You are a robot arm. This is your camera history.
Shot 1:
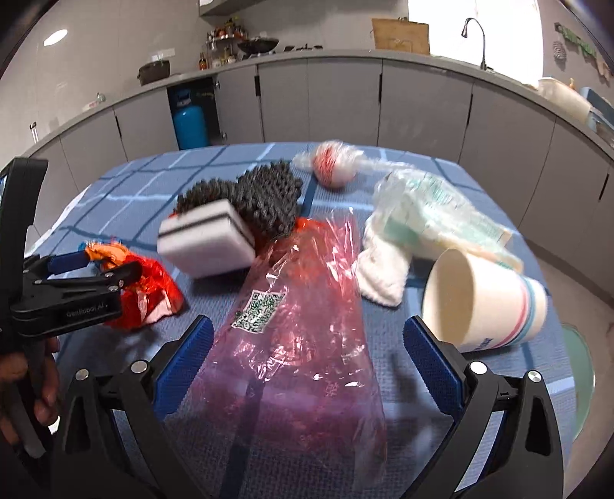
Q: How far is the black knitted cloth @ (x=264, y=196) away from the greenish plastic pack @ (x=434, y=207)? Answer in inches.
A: 5.3
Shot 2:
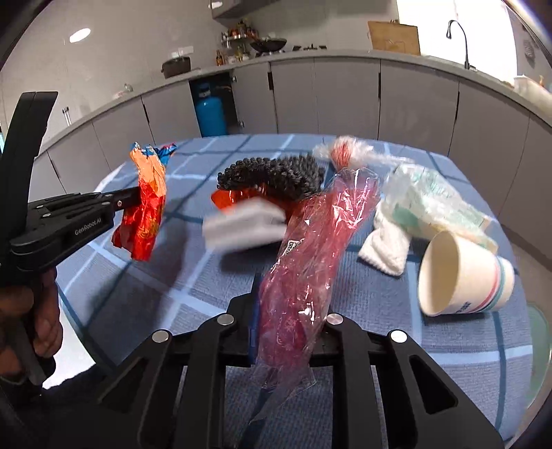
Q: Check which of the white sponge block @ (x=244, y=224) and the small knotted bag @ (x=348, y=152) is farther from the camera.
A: small knotted bag
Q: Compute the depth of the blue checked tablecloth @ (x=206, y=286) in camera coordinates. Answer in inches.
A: 7.3
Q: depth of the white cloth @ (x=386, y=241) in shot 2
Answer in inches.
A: 7.2
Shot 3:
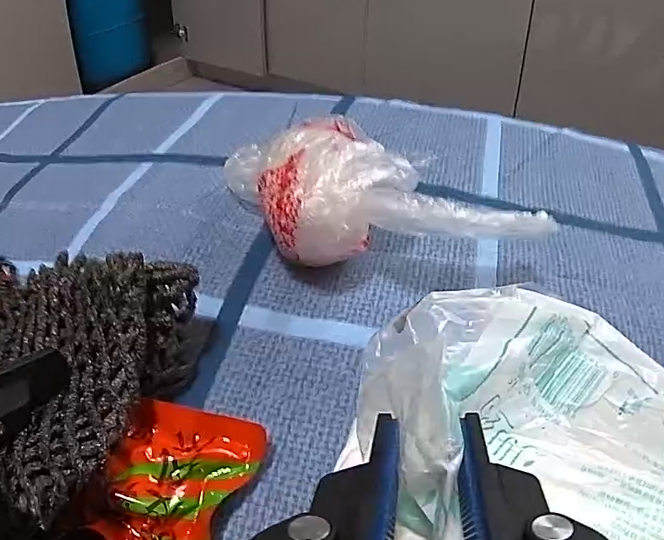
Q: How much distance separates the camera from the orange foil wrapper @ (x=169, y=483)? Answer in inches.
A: 5.7
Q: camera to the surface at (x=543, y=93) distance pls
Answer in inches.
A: 39.7
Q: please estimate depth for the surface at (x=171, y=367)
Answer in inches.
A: 7.2
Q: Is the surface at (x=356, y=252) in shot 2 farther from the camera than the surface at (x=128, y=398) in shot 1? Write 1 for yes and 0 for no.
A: 1
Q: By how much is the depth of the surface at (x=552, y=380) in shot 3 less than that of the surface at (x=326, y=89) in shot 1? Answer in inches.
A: 35.2
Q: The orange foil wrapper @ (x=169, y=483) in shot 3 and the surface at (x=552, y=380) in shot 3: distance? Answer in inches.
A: 4.7
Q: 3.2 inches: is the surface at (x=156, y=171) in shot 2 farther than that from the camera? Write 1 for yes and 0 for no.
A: 1
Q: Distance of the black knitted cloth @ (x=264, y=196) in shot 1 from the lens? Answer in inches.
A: 6.7
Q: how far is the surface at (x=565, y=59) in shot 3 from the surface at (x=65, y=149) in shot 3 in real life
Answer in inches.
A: 37.4
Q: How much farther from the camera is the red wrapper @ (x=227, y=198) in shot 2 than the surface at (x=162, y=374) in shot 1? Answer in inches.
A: 7.0
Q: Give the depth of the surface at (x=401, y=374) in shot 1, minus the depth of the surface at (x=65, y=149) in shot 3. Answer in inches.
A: -8.8
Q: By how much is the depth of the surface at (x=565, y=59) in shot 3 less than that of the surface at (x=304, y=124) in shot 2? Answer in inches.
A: 16.8
